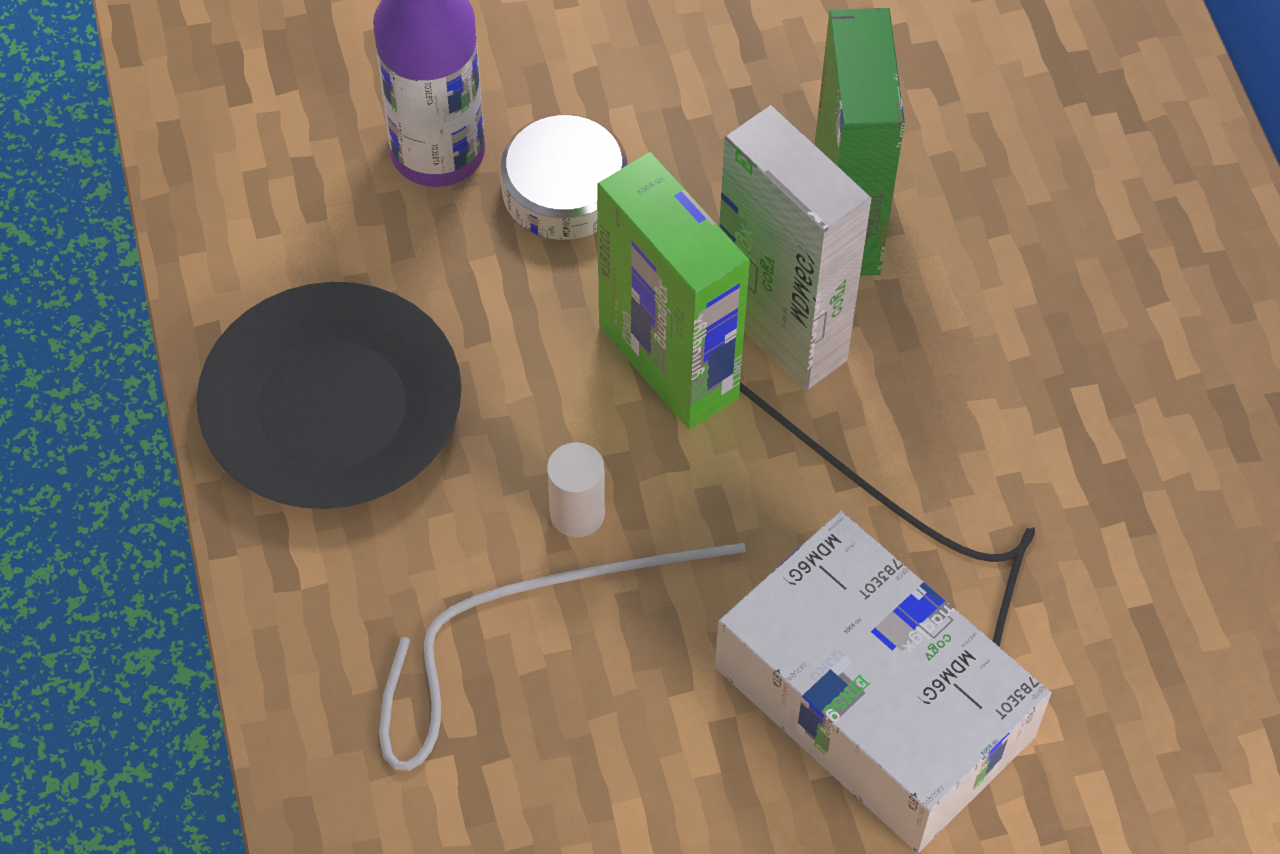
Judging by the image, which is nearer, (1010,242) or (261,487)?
(261,487)

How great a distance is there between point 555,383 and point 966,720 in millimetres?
365

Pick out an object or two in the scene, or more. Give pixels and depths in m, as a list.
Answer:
- cylinder (576, 489): 1.528 m
- plate (329, 395): 1.624 m

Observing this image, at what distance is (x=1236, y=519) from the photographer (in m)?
1.588

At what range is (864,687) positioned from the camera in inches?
57.27

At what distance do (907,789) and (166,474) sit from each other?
109.6 centimetres

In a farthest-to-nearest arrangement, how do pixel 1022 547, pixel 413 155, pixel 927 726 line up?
pixel 413 155
pixel 1022 547
pixel 927 726

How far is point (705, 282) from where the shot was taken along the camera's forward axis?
148.0cm

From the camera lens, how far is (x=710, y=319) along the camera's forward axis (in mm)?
1516

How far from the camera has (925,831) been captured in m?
1.446

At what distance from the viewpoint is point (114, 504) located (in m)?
2.317

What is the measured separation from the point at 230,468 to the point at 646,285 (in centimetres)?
28.7

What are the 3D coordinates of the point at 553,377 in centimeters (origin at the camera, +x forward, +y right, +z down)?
(163.7, -5.6, -3.2)

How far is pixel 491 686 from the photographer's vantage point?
5.011 ft

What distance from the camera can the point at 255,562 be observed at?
156.8cm

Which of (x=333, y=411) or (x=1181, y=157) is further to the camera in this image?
(x=1181, y=157)

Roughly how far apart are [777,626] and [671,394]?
0.662 feet

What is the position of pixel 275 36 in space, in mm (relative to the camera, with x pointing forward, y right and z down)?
(1776, -257, -276)
